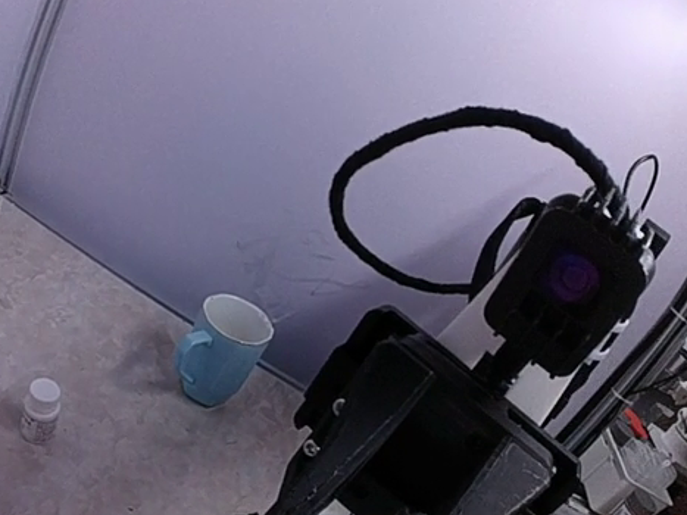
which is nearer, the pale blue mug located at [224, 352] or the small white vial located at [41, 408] The small white vial
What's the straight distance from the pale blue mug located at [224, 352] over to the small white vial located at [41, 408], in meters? About 0.195 m
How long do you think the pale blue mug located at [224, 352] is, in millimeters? About 130 mm
